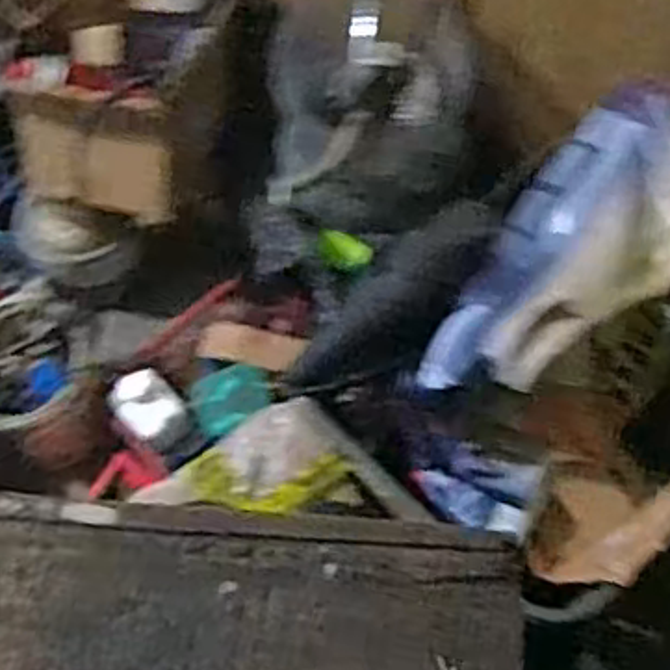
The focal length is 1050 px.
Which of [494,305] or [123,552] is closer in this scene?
[123,552]

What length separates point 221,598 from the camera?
0.64 m

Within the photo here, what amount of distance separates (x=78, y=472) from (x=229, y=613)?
2.854 ft

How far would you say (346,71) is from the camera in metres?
1.28

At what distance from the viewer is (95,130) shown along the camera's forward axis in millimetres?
1284

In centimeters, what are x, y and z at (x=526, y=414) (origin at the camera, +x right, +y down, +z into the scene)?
(21.4, 8.9, 117.7)

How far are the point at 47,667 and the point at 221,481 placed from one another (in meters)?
0.53

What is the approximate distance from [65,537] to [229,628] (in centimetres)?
11.4

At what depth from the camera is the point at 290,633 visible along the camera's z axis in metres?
0.63

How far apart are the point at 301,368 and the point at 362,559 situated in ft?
2.32

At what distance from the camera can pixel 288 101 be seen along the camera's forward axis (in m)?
1.32

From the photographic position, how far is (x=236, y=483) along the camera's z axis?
3.772 ft

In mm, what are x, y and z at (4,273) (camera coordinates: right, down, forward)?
(-470, -88, 1521)

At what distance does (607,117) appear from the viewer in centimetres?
109.9

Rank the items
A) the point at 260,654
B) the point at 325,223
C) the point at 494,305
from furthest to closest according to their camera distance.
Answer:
the point at 325,223 > the point at 494,305 > the point at 260,654

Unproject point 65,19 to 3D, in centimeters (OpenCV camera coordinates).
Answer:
(-33.8, -39.7, 132.3)

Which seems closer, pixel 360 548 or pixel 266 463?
pixel 360 548

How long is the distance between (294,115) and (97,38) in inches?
11.77

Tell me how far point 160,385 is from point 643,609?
2.226ft

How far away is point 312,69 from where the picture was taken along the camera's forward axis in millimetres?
1299

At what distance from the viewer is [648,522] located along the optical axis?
110.0 centimetres

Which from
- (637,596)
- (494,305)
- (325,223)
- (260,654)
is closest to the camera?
(260,654)

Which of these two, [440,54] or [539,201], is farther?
[440,54]
